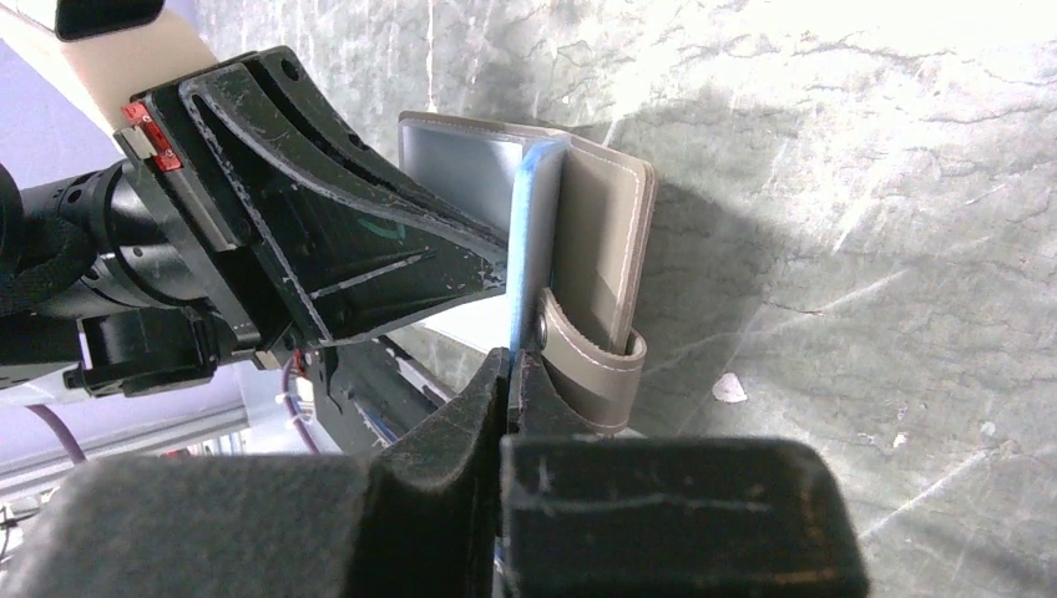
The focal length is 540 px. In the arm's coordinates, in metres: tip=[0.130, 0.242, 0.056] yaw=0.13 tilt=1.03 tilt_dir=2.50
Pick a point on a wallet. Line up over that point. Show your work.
Wallet: at (552, 187)
Where the gripper would land: (635, 331)
Offset right in the picture ≈ -0.001 m
Offset up in the picture ≈ 0.048 m
Picture right, in the arm's axes = (cos(yaw), sin(yaw)) = (cos(0.13), sin(0.13)) = (0.992, 0.130)
Picture up, in the arm's axes = (-sin(yaw), cos(yaw)) = (-0.130, 0.992)
Move = offset right × picture right + offset up × picture up = -0.001 × (0.992, 0.130) + 0.048 × (-0.130, 0.992) = (-0.007, 0.047) m
Goal = tip + move = (0.130, 0.242) + (-0.007, 0.047) = (0.123, 0.289) m
Distance to move = √((-0.007)² + 0.047²) = 0.048 m
Lined up before moving (within 0.02 m)? 0.048 ≥ 0.02, so no
